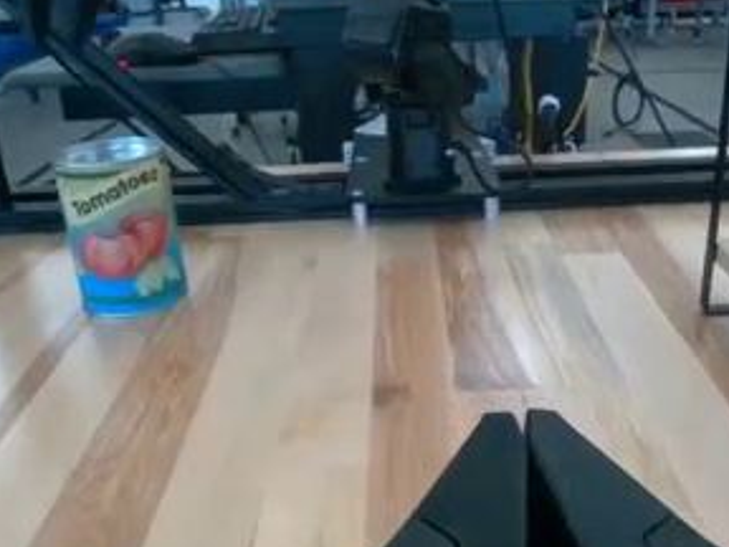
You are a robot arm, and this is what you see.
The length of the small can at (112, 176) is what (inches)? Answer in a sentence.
Taking its longest dimension, the small can at (112, 176) measures about 4.3 in.
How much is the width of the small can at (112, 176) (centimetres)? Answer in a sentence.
Measured across, the small can at (112, 176) comes to 6.3 cm.
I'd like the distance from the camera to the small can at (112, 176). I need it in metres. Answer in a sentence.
Along the camera's viewing axis, the small can at (112, 176) is 0.486 m out.
